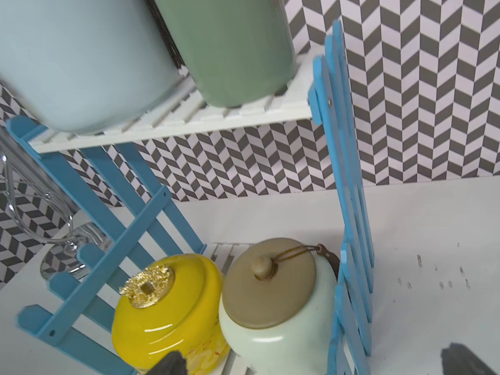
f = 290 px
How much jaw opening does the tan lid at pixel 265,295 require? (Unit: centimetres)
9 centimeters
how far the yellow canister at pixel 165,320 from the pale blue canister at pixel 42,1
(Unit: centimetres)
26 centimeters
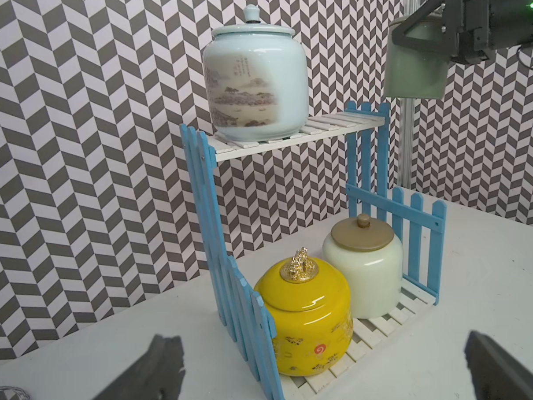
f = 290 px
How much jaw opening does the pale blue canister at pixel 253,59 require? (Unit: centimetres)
12 centimeters
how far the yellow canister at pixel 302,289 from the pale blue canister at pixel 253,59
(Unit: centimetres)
25 centimeters
